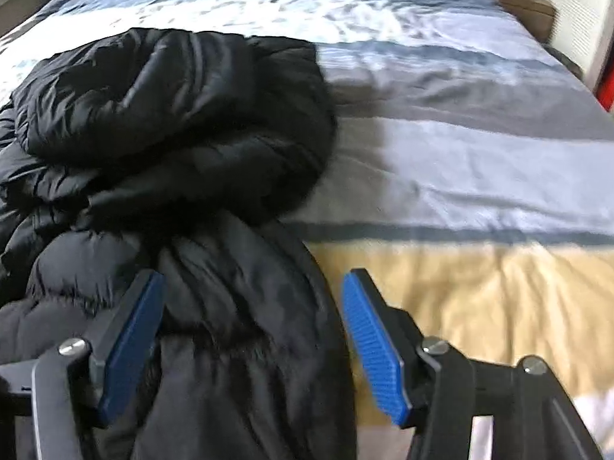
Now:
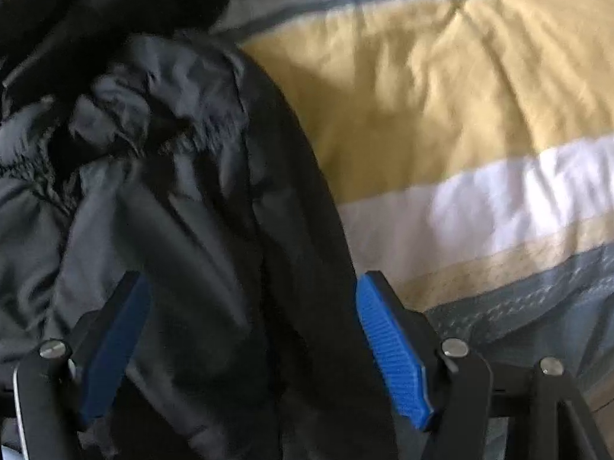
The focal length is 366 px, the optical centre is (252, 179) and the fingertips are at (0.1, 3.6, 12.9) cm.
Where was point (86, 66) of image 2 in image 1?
[172, 214]
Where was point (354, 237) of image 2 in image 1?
[360, 451]
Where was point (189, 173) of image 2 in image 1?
[263, 391]
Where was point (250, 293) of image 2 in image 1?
out of view
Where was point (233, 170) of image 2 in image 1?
[300, 406]
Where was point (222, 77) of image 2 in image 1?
[305, 312]
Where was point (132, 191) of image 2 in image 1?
[219, 399]
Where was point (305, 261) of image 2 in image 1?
out of view
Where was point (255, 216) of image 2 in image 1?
[307, 443]
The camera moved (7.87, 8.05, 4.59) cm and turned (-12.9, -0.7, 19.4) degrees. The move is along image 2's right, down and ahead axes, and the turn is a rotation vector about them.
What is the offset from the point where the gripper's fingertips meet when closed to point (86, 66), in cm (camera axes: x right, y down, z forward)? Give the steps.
In image 1: (172, 214)
Lens distortion: too large to triangulate
Depth by eye ≈ 27.6 cm
Right of the camera ≈ -14.0 cm
Down from the camera ≈ -9.6 cm
Offset = (right, down, depth) - fingertips = (-14.0, -9.6, 27.6) - (0.1, 3.6, 12.9) = (-14.1, -13.2, 14.7) cm
Between the fingers? no
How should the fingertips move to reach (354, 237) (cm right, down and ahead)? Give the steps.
In image 1: (360, 451)
Lens distortion: too large to triangulate
Depth by eye ≈ 19.7 cm
Right of the camera ≈ 5.7 cm
Down from the camera ≈ 3.2 cm
Offset = (right, down, depth) - fingertips = (5.7, 3.2, 19.7) - (0.1, 3.6, 12.9) = (5.6, -0.4, 6.8) cm
Between the fingers? no
